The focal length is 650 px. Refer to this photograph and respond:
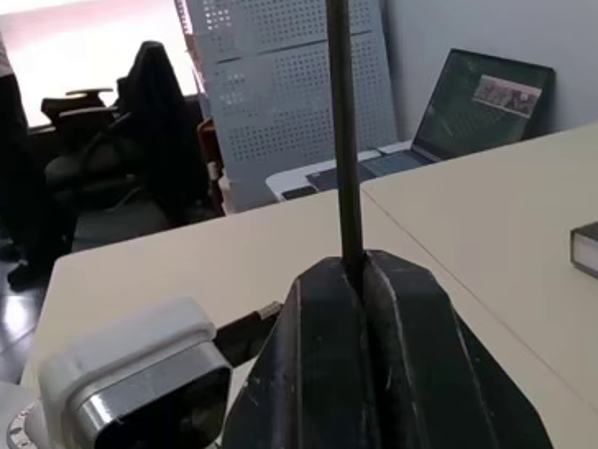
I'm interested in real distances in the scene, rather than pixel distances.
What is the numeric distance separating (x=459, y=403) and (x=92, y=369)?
4.67 inches

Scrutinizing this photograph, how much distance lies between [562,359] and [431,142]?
0.934 metres

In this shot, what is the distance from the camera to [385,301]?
0.267 ft

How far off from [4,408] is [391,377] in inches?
9.60

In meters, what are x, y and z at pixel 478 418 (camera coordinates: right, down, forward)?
(0.018, 0.019, 0.064)

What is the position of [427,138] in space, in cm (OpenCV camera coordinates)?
(27.1, -17.9, 136.4)

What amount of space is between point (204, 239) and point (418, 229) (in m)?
0.248

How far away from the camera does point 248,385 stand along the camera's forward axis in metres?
0.071

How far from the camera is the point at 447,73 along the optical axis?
4.371 ft

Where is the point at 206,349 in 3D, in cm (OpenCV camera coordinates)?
(-2.5, 3.4, 17.7)

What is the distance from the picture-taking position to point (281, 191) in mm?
1255

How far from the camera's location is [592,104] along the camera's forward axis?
95.9 cm

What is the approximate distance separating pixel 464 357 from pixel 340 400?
15mm

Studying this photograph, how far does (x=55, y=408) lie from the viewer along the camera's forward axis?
0.168 m

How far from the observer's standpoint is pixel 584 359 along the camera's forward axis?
45.1cm

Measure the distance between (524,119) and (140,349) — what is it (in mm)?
1017

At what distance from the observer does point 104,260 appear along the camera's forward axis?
29.74 inches

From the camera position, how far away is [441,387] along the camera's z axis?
0.066 m
